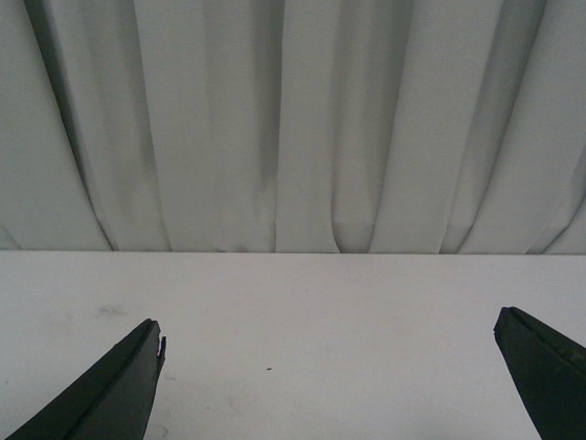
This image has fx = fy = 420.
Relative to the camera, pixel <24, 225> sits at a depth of 55.0 centimeters.
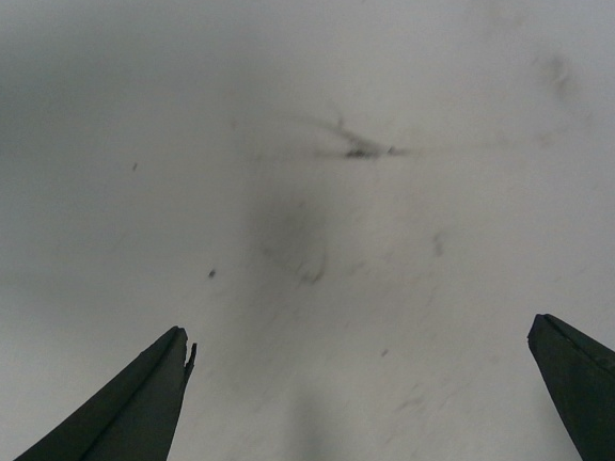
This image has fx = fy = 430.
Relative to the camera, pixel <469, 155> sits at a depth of 20.7 centimeters.
